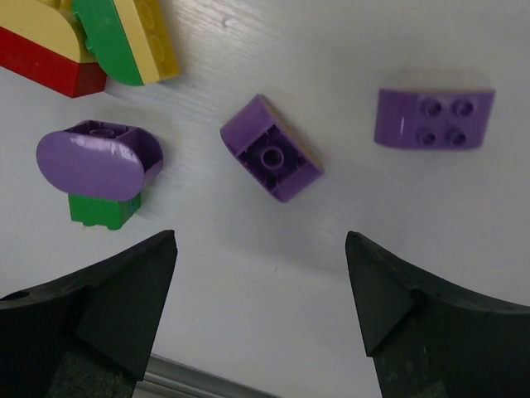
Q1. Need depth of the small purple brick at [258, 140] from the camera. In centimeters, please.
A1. 18.4 centimeters.

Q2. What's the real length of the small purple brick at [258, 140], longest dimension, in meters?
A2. Around 0.058 meters, longest side.

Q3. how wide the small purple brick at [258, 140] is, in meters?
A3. 0.031 meters

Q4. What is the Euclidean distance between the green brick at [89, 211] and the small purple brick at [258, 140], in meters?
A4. About 0.113 meters.

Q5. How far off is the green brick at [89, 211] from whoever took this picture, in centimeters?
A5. The camera is 19.7 centimeters from the green brick at [89, 211].

